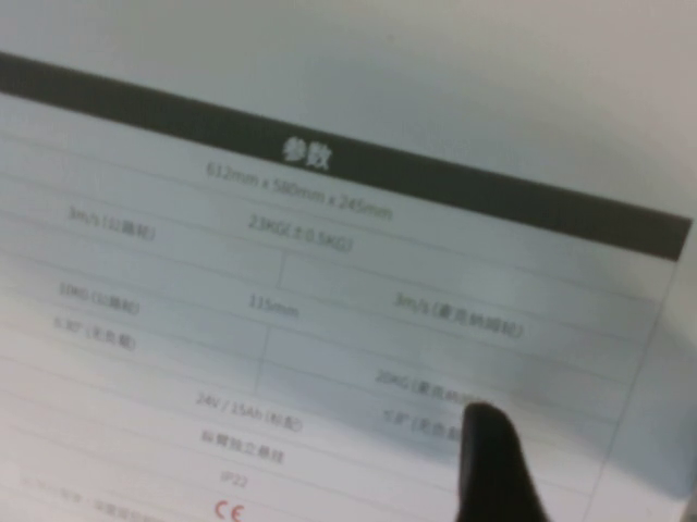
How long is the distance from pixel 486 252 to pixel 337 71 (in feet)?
0.151

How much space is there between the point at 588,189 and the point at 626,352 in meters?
0.033

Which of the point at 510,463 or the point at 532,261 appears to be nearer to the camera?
the point at 510,463

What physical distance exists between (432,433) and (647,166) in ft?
0.221

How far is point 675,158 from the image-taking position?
0.121 metres

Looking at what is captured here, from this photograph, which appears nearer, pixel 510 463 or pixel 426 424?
pixel 510 463

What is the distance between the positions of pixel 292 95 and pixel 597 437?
0.302 feet

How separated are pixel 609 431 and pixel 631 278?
0.103ft

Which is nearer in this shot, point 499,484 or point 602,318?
point 499,484

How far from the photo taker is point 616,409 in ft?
0.433

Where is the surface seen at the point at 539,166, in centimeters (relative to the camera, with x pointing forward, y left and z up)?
(12.6, -3.7, 2.1)

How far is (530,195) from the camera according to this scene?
127 mm

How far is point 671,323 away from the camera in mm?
127

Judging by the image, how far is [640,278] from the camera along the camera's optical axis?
0.414 feet

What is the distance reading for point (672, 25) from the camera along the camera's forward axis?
0.386 ft

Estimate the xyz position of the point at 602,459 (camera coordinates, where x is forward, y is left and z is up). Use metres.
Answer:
(0.135, -0.052, -0.037)

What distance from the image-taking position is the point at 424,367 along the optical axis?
0.137 metres

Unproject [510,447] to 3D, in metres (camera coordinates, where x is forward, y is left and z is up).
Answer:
(0.099, -0.024, -0.026)

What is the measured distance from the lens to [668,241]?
0.408ft

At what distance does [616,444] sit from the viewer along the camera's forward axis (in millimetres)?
134
